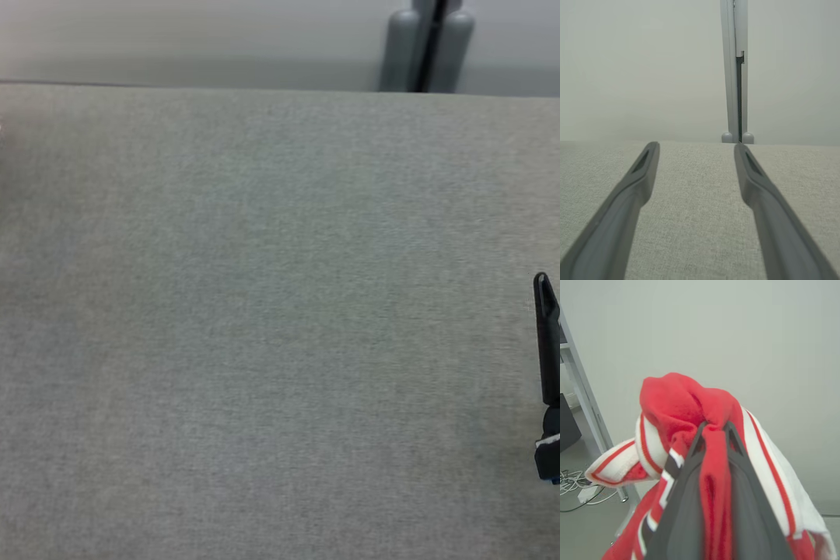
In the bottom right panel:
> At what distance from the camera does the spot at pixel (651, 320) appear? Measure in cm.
That's 51.8 cm.
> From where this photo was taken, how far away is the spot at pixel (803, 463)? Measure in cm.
Estimated at 55.8 cm.
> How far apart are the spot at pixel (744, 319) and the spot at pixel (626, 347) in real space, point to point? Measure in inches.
Best guess: 13.6 in.
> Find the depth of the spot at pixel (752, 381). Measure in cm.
Its depth is about 50.3 cm.
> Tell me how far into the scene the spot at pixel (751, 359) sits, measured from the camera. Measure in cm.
The depth is 48.0 cm.
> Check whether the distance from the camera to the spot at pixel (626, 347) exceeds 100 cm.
no
